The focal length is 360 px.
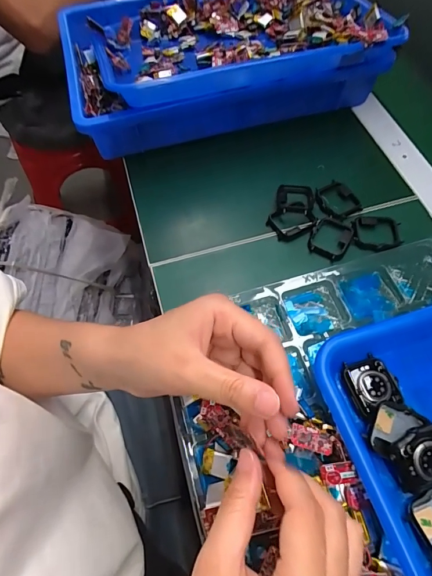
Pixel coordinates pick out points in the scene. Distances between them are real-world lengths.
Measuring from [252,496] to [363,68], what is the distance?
1.428ft

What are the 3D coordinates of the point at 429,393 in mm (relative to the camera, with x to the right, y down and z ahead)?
(164, 81, 280)

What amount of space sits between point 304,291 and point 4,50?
835 mm

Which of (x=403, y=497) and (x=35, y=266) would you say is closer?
(x=403, y=497)

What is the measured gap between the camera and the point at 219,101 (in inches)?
15.35

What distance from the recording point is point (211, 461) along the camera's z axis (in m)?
0.26

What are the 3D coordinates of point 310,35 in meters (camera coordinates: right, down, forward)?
(0.109, -0.289, 0.418)

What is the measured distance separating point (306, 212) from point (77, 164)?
2.939 ft

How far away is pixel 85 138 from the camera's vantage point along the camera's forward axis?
3.145ft

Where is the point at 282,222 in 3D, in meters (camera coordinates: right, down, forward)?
(0.069, -0.068, 0.378)

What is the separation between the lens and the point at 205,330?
0.22 meters

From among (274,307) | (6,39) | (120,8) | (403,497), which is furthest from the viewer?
(6,39)

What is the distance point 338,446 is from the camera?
24.7 cm

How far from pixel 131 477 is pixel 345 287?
0.30m

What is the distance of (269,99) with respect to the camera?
0.41 m

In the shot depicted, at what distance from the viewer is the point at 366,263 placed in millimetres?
338

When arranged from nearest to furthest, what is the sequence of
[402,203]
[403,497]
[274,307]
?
[403,497], [274,307], [402,203]

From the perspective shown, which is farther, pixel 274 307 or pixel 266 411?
pixel 274 307

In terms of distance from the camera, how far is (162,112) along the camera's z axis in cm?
38.9

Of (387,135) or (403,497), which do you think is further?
(387,135)

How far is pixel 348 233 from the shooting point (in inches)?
14.34

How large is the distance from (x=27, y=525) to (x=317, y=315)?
0.26 metres

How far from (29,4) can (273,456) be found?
0.72m
